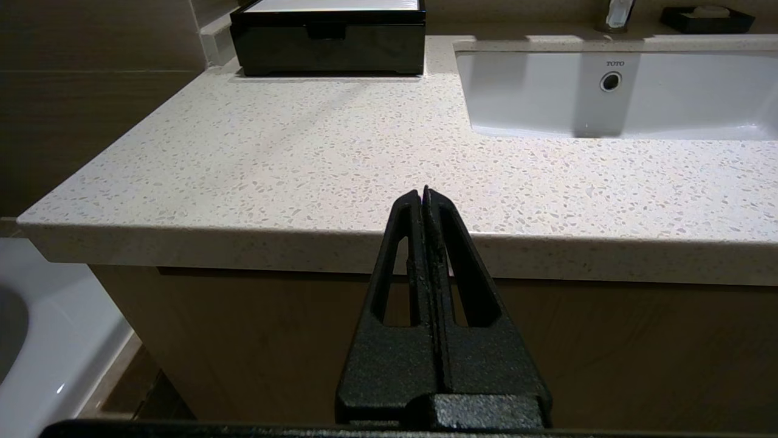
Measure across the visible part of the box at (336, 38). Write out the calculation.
Physical size ≈ 21.3 cm
Edge pixels: (232, 38), (425, 38)
Size in the image = 425 − 232 = 193 px
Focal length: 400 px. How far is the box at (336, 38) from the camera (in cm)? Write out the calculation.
Depth = focal length × physical size ÷ size in the image = 400 × 21.3 ÷ 193 = 44.1 cm
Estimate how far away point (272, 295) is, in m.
0.31
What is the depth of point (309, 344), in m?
0.36
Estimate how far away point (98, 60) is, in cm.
50.2
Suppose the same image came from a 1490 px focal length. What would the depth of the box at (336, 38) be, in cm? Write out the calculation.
Depth = focal length × physical size ÷ size in the image = 1490 × 21.3 ÷ 193 = 164.4 cm
